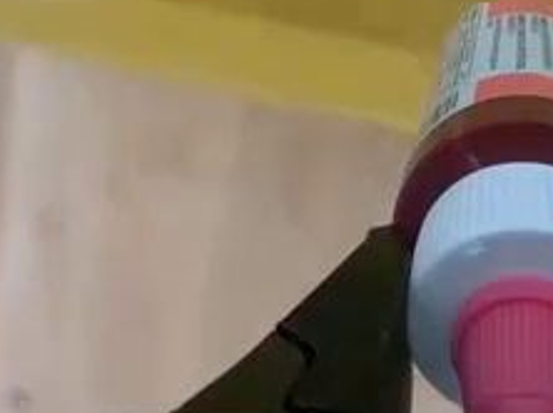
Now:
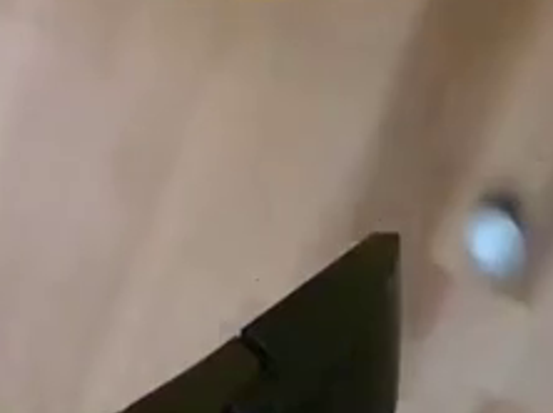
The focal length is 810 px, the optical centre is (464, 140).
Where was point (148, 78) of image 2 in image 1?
[354, 217]
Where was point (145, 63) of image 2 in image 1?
[349, 202]
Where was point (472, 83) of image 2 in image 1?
out of view
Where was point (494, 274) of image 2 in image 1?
out of view
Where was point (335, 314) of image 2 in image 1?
on the gripper
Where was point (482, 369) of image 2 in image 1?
out of view
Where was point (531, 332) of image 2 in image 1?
out of view
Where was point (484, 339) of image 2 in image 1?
out of view
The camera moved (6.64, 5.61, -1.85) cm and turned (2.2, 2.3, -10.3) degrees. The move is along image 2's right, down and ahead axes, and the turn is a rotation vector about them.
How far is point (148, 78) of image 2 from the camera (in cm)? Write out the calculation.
Match in image 1: (354, 217)
Lens distortion: small
Without the rotation = (354, 217) rotated by (-2.2, -2.3, 10.3) degrees = (305, 225)
Disparity in x = 305 - 148 = 157 px
Pixels from centre = 305 - 464 = -159 px
Depth = (focal length * move right - pixels from centre * move ahead) / disparity = (810 * 6.64 - (-159) * (-1.85)) / 157 = (5378.4 - 294.15) / 157 = 5084.25 / 157 = 32.4 cm
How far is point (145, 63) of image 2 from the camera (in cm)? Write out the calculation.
Match in image 1: (349, 202)
Lens distortion: small
Without the rotation = (349, 202) rotated by (-2.2, -2.3, 10.3) degrees = (303, 209)
Disparity in x = 303 - 145 = 158 px
Pixels from centre = 303 - 464 = -161 px
Depth = (focal length * move right - pixels from centre * move ahead) / disparity = (810 * 6.64 - (-161) * (-1.85)) / 158 = (5378.4 - 297.85) / 158 = 5080.55 / 158 = 32.2 cm
